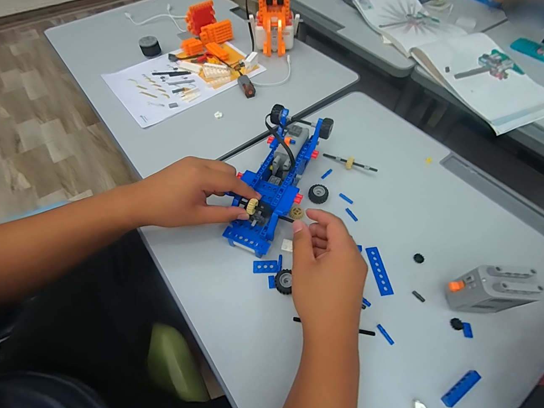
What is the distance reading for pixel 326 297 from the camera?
250 millimetres

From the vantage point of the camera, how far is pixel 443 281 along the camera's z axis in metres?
0.332

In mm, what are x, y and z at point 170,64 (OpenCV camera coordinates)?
(-236, -326, 617)

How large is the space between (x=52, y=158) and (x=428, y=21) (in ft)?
5.357

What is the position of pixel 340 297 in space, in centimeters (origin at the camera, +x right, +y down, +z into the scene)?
(6.6, 9.0, 25.0)

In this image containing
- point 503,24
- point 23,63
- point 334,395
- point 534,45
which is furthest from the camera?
point 23,63

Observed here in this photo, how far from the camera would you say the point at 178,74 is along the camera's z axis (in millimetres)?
587

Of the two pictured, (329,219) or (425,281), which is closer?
(329,219)

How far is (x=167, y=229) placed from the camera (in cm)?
38.1

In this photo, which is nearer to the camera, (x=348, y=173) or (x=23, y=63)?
(x=348, y=173)

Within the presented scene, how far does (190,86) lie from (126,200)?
1.195 feet

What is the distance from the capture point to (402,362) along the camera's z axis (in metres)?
0.286

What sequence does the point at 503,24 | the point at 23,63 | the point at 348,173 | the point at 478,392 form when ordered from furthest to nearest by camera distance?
the point at 23,63 → the point at 503,24 → the point at 348,173 → the point at 478,392

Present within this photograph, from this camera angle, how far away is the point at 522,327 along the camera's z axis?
30.4 cm

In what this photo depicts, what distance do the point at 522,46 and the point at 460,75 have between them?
0.811 feet

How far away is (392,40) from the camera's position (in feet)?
2.138

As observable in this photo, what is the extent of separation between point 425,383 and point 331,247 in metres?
0.178

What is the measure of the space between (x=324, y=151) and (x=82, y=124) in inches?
59.91

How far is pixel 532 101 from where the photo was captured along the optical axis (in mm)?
516

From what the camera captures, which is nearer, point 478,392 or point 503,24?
point 478,392

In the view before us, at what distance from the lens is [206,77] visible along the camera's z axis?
58.2cm

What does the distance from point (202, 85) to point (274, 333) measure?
0.499 meters

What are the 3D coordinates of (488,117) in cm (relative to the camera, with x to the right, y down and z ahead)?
(41.5, -16.6, 49.9)
